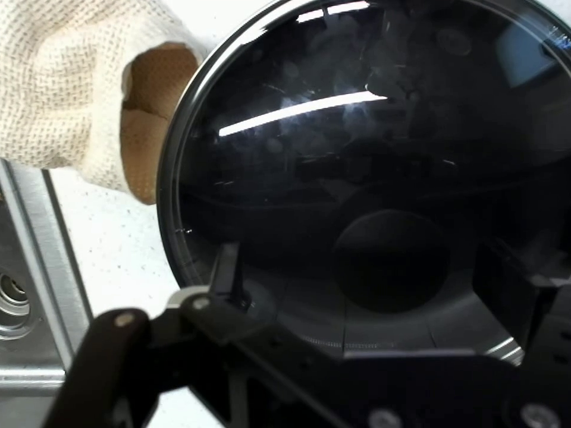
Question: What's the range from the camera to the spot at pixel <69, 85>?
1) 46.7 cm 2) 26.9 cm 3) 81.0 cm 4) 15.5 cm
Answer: 2) 26.9 cm

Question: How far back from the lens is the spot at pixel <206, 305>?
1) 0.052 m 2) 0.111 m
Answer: 2) 0.111 m

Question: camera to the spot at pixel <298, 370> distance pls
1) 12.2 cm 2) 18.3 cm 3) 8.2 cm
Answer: 3) 8.2 cm

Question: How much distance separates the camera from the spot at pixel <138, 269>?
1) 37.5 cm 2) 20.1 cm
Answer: 1) 37.5 cm

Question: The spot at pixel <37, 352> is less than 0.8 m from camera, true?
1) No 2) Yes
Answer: 2) Yes

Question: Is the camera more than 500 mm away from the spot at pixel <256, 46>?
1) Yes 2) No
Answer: 2) No

